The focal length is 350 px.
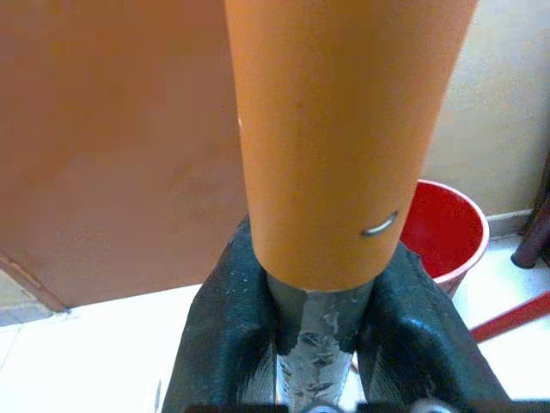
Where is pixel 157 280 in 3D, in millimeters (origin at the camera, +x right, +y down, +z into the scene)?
(-325, 196, 920)

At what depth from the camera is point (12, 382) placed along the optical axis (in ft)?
2.79

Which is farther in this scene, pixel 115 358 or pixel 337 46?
pixel 115 358

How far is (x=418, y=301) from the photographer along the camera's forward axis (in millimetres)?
63

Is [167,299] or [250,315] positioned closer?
[250,315]

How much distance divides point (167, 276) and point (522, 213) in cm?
94.5

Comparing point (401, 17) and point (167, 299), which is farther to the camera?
point (167, 299)

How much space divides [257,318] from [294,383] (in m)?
0.04

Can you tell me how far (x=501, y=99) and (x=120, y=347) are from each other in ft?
3.33

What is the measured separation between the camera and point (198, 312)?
0.06 metres

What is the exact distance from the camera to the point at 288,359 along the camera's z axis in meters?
0.08

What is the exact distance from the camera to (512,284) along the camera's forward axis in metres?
0.87

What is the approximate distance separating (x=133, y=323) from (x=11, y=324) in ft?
1.23

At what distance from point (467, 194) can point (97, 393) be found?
985mm

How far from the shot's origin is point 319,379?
8.4cm

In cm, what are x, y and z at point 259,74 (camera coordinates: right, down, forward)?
(-0.3, -1.8, 4.8)

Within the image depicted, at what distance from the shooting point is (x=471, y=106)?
2.195 ft

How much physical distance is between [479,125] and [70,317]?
1119 mm

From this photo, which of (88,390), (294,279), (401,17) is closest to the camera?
(401,17)

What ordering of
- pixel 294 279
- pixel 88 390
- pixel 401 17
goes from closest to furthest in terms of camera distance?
pixel 401 17
pixel 294 279
pixel 88 390

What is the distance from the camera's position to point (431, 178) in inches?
30.93

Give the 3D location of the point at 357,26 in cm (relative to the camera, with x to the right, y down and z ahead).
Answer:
(0.9, -2.1, 4.0)

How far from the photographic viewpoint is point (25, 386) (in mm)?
836
